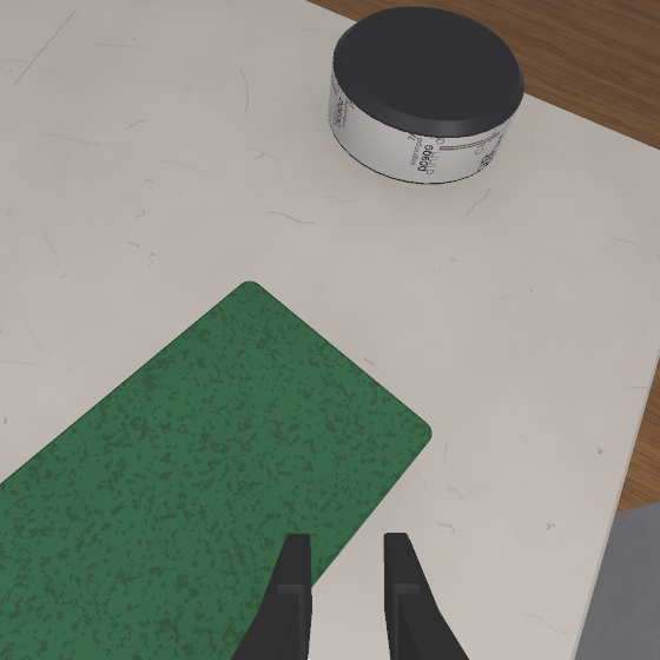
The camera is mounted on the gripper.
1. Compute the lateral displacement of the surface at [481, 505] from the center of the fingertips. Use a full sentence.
I need to move sideways to line up with the surface at [481, 505], and the move is 2 in right.
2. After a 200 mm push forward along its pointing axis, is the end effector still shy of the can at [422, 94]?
no
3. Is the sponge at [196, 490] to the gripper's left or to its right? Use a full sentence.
For alignment with the sponge at [196, 490], the direction of travel is left.
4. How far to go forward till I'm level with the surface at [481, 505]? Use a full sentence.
The gripper's remaining advance to be level with the surface at [481, 505] is 2 in.
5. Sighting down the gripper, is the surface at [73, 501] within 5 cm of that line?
no
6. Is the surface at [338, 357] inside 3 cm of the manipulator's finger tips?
no
